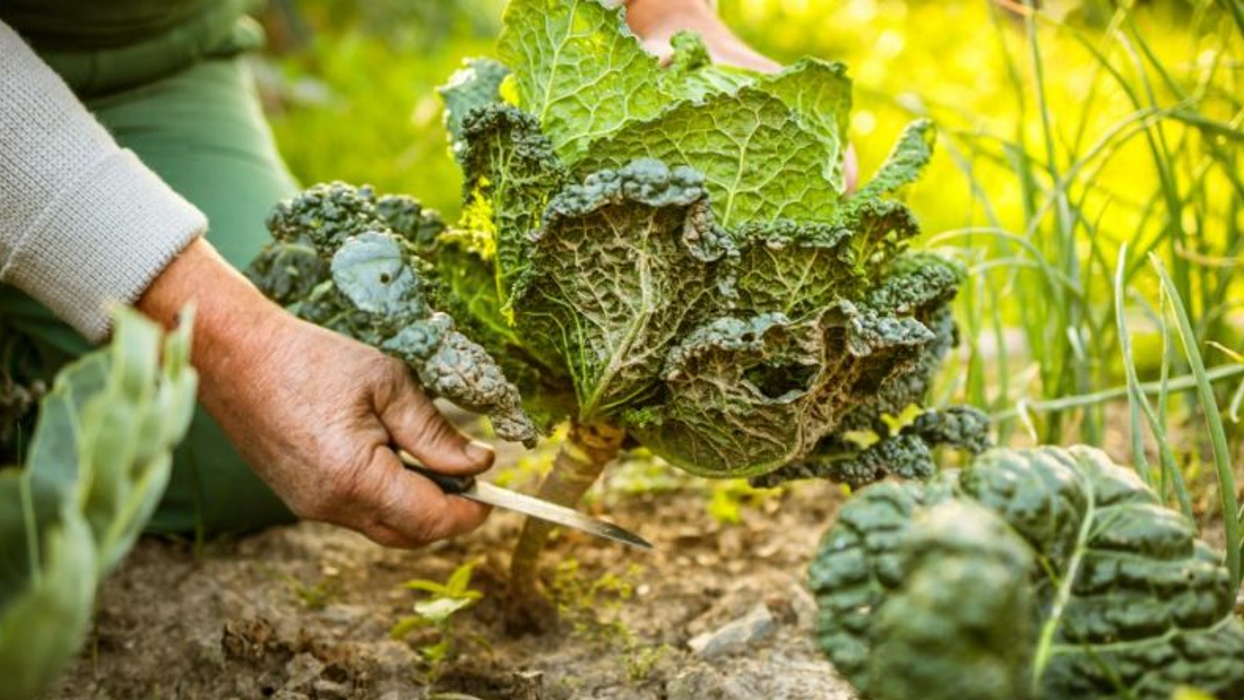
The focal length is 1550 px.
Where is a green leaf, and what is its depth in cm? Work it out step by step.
Location: (771, 385)
Opposite edges: (636, 437), (924, 327)
Size in pixels = √((924 − 636)² + (437 − 327)²) = 308 px
Real size ≈ 15.6 cm
Depth = focal length × real size ÷ size in pixels = 1550 × 15.6 ÷ 308 = 78.5 cm
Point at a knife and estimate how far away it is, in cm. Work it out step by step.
Location: (522, 502)
Opposite edges: (396, 453), (650, 546)
Size in pixels = √((650 − 396)² + (546 − 453)²) = 270 px
Real size ≈ 14.7 cm
Depth = focal length × real size ÷ size in pixels = 1550 × 14.7 ÷ 270 = 84.4 cm
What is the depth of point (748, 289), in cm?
79.0
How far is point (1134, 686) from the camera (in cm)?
62.6
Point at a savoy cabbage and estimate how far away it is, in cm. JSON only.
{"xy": [1071, 618], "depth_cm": 63.6}
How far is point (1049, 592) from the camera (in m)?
0.642
